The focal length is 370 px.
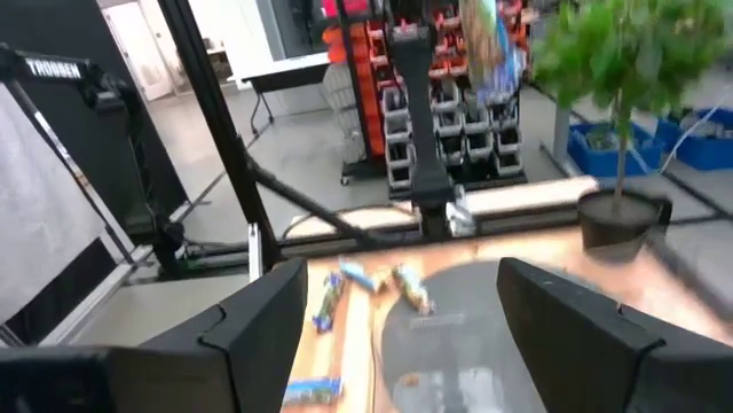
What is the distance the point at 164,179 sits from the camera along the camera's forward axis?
3.21 meters

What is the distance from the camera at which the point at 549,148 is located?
9.567ft

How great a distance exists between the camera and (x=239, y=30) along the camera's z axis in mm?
4865

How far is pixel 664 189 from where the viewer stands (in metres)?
2.19

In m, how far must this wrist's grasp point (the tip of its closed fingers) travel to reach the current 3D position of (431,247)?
0.67

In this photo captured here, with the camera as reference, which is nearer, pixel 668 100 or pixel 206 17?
pixel 668 100

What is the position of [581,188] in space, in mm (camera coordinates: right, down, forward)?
(488, -45, 840)

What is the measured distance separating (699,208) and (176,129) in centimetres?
483.5

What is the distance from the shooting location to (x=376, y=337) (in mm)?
593

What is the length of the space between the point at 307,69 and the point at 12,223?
144.66 inches

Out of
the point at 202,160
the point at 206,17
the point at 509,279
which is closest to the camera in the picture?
the point at 509,279

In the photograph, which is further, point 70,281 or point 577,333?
point 70,281

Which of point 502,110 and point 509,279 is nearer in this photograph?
point 509,279

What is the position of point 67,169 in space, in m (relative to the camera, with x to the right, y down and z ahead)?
(-1.929, -0.250, 2.347)

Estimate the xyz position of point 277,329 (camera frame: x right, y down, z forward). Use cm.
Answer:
(-1.9, 2.6, 7.9)

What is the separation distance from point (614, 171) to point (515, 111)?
2.578 feet

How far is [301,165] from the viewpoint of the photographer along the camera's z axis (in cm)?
372.7

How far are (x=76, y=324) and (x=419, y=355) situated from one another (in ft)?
7.49

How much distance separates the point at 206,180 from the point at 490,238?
11.910ft

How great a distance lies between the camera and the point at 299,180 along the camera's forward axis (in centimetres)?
341.4

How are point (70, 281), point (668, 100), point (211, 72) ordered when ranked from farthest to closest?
1. point (70, 281)
2. point (211, 72)
3. point (668, 100)

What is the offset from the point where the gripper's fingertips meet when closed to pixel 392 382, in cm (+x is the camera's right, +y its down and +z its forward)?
(2.4, 22.7, 41.1)

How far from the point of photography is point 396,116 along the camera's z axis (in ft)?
7.92

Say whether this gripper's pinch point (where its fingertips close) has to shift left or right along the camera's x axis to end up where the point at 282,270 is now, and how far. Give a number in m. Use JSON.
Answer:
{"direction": "left", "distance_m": 0.032}

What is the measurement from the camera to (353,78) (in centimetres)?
265.1

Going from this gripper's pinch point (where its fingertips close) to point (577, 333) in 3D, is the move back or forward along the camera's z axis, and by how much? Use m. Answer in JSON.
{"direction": "back", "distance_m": 0.037}

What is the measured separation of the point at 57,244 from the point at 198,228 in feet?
3.13
